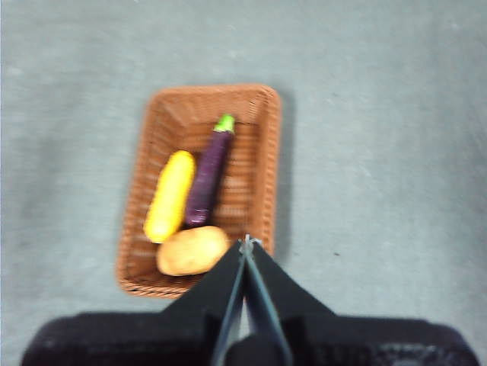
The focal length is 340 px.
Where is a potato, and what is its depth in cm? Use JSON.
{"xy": [190, 252], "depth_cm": 41.4}
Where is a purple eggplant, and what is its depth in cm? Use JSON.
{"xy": [202, 198], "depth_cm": 45.6}
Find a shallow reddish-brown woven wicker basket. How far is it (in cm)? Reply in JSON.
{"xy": [181, 114], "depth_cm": 53.2}
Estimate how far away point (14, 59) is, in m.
0.67
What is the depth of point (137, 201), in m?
0.45
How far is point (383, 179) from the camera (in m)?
0.49
